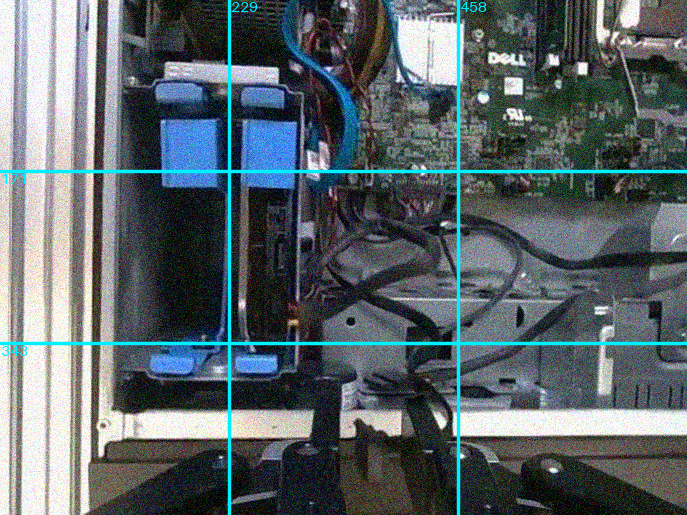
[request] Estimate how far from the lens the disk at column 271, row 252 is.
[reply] 20.7 centimetres from the camera.
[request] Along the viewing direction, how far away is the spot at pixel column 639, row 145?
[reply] Looks like 35.1 centimetres.
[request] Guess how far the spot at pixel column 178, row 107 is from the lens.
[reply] Somewhere near 19.8 centimetres.
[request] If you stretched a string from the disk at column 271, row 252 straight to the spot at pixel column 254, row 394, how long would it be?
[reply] Approximately 5.6 centimetres.
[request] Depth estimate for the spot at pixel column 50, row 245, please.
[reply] 33.3 centimetres.
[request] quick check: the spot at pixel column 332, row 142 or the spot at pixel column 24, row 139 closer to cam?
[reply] Going with the spot at pixel column 332, row 142.
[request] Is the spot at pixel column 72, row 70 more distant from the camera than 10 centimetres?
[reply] Yes
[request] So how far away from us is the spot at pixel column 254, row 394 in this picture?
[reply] It's roughly 20.4 centimetres from the lens.
